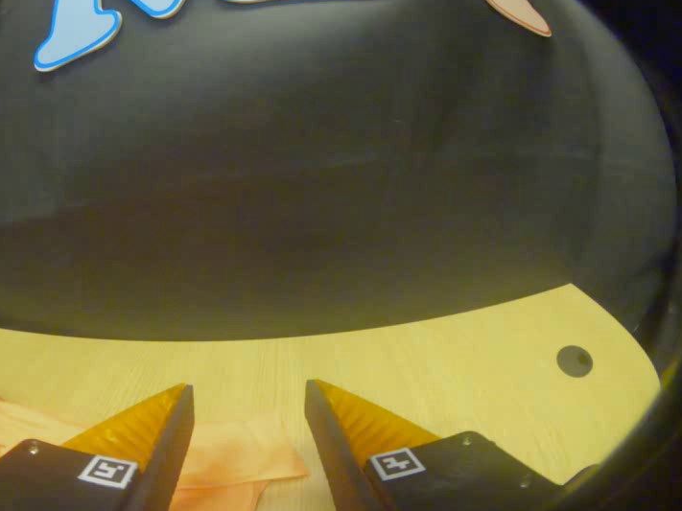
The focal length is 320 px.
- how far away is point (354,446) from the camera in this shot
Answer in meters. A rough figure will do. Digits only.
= 0.08
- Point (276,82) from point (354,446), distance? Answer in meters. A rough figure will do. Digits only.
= 0.24
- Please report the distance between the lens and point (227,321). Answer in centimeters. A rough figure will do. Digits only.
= 28
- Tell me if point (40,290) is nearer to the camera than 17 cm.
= no
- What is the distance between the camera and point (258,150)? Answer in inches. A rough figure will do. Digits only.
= 8
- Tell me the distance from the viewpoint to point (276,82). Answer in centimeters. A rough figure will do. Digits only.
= 19
